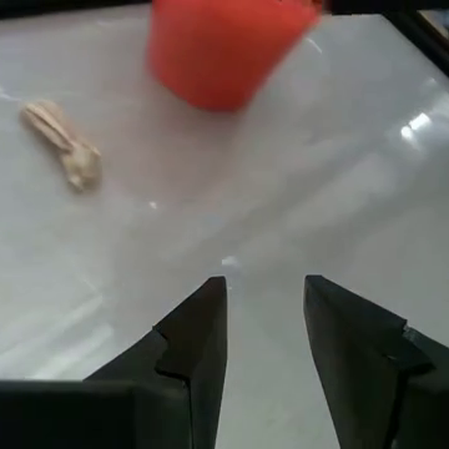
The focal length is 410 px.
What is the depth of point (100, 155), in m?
0.29
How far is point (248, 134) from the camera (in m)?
0.40
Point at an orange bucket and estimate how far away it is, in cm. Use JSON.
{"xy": [220, 39], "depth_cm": 31.1}
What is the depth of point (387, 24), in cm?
70.6
